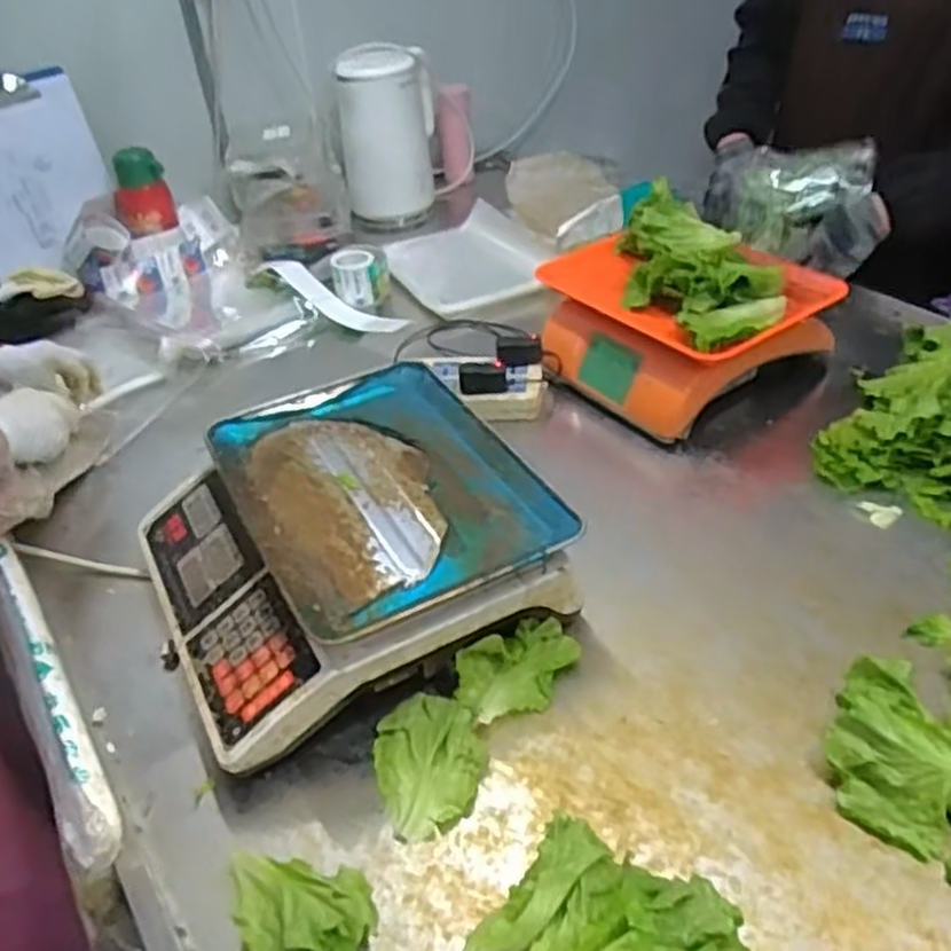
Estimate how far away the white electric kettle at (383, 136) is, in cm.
140.7
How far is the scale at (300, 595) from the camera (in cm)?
76.4
